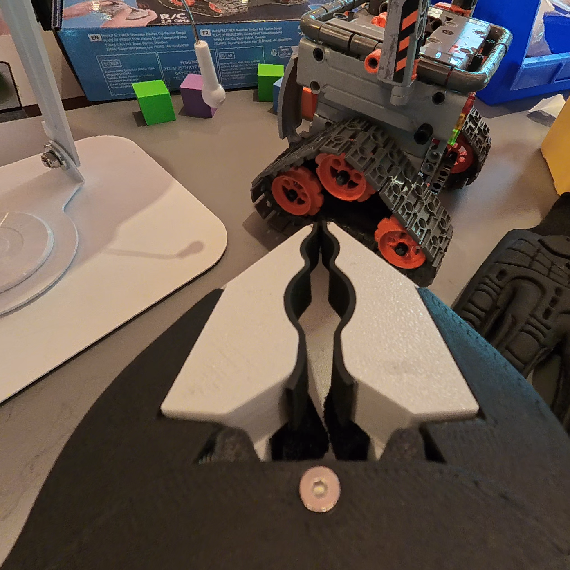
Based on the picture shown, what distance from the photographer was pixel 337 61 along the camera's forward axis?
0.153m

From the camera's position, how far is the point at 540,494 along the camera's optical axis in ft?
0.164

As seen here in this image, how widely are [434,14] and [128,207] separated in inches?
8.87

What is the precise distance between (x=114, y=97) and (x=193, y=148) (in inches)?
4.13

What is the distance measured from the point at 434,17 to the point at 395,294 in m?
0.178

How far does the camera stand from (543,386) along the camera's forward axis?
0.528 ft

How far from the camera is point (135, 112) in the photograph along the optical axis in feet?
1.000

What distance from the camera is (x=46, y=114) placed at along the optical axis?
0.208 m

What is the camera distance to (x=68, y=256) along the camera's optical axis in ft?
0.685

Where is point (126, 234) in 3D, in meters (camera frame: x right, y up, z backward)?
(-0.099, 0.034, -0.223)

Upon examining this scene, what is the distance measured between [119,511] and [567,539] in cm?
6.4

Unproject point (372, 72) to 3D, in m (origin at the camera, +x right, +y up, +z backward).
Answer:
(0.040, 0.096, -0.137)

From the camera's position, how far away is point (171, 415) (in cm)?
6.9

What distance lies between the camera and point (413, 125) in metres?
0.154

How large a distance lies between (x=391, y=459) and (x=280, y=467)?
19 millimetres

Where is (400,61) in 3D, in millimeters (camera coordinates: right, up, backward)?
(47, 91, -122)

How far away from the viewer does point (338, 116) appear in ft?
0.595

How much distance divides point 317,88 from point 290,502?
0.614ft
